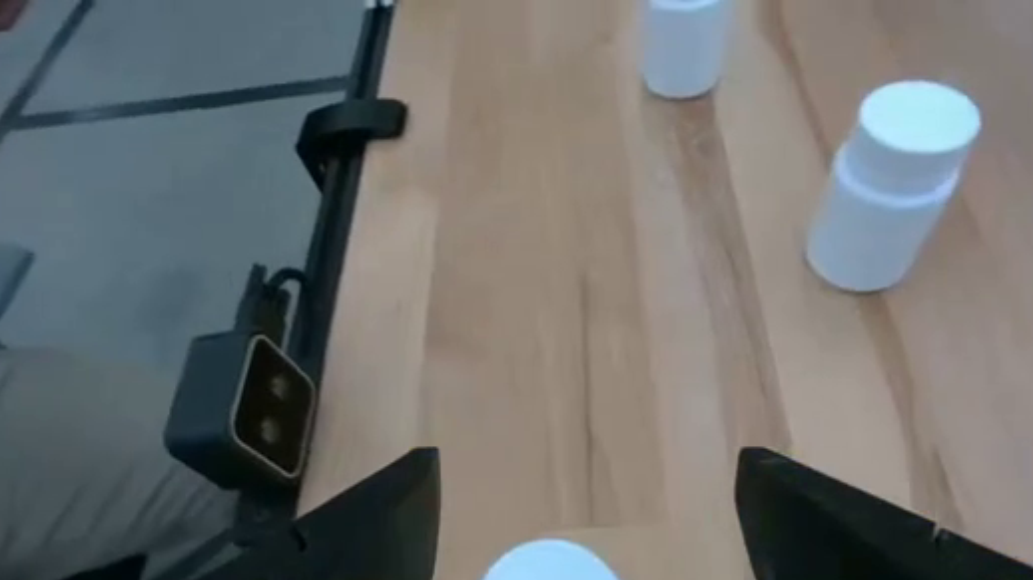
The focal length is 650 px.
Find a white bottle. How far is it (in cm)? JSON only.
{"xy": [904, 152], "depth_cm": 20.7}
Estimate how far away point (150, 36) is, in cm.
203.0
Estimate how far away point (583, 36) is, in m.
0.378
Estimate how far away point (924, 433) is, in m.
0.228
